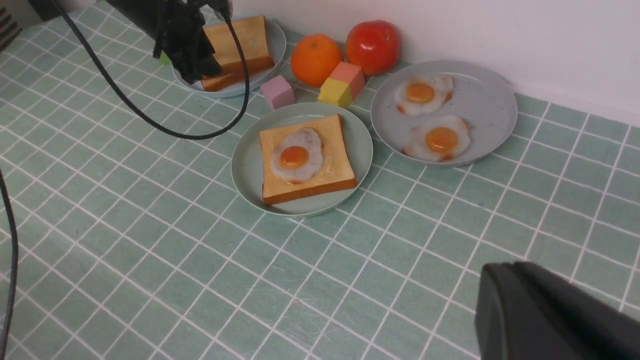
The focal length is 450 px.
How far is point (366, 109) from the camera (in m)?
0.641
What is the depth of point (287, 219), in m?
0.557
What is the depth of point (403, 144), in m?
0.587
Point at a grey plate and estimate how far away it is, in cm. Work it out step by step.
Position in the image: (483, 101)
Endpoints: (371, 113), (517, 113)
Apparent size = 517 − 371 = 146 px
Real size ≈ 18.6 cm
Distance = focal length × real size ÷ apparent size = 450 × 18.6 ÷ 146 = 57.3 cm
